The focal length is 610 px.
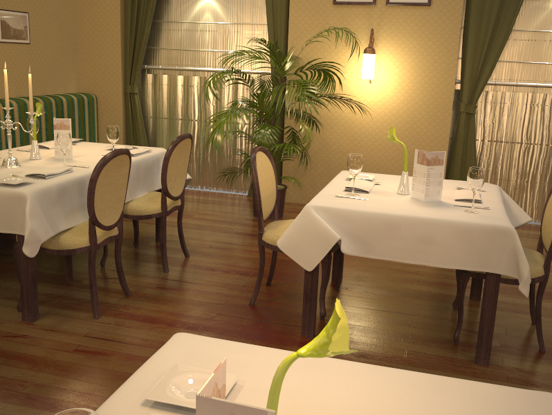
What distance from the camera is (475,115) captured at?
600 centimetres

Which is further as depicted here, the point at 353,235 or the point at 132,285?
the point at 132,285

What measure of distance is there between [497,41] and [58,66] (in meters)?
4.38

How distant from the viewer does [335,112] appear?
617 cm

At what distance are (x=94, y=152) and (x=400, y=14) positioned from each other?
318cm

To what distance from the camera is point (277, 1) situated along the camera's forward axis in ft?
20.0

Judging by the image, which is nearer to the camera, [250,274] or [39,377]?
[39,377]

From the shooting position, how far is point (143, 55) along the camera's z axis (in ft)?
21.8

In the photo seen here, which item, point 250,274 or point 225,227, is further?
point 225,227

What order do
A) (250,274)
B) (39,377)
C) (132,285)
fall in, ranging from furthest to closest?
(250,274) → (132,285) → (39,377)

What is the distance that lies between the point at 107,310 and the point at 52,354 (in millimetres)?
569

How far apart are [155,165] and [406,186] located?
1977 millimetres

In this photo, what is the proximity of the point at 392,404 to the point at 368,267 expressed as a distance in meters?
3.23

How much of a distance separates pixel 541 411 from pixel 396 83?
4.93 meters

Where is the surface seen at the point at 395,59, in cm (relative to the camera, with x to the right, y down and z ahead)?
(115, -142, 591)

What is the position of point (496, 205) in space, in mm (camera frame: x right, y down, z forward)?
(1193, -11, 3332)

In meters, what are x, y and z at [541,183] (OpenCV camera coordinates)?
(2.57, -0.24, 5.97)

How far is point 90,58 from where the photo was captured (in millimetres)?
6770

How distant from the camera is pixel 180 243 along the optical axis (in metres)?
4.57

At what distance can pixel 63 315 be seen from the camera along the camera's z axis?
11.5ft

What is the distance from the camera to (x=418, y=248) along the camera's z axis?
10.0 ft

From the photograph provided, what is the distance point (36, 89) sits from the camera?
608 cm

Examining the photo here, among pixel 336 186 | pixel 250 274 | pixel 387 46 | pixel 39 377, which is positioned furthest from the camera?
pixel 387 46
